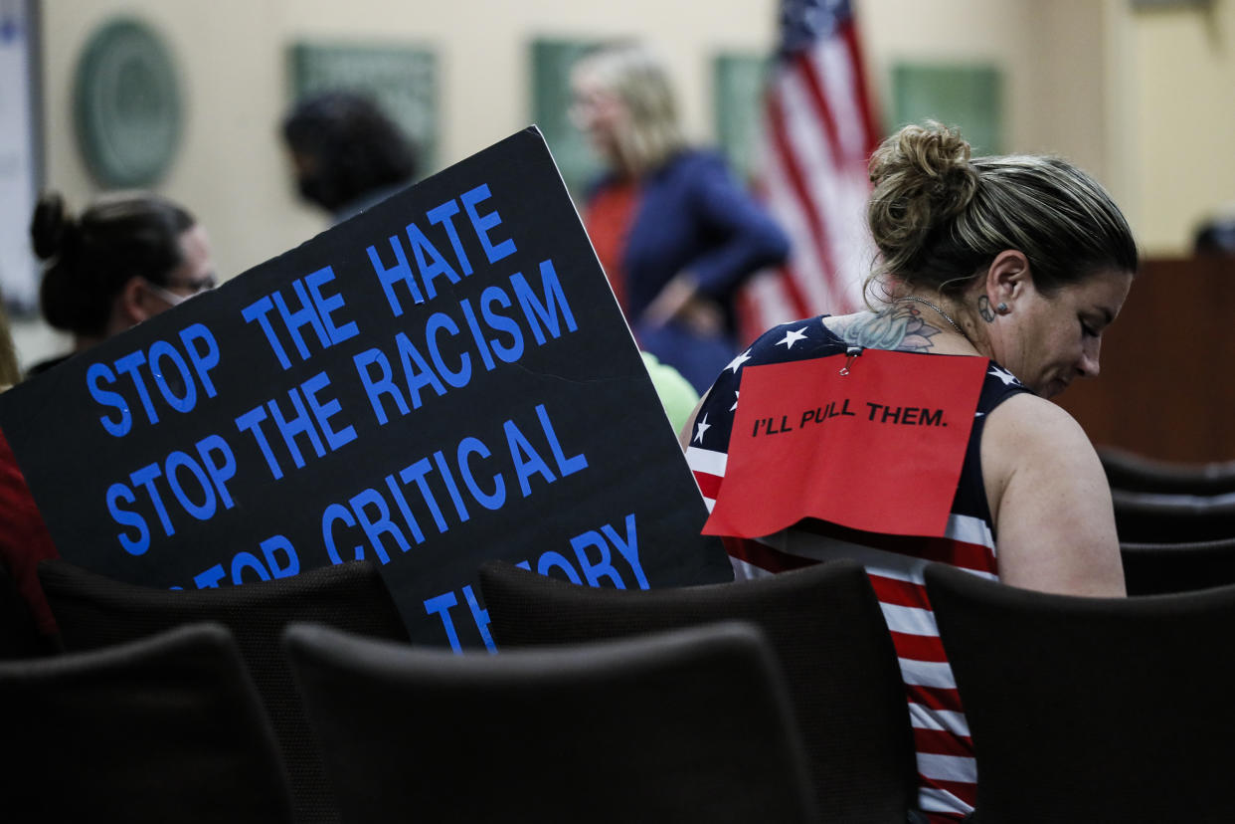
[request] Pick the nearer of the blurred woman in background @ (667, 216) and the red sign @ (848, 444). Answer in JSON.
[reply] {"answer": "red sign"}
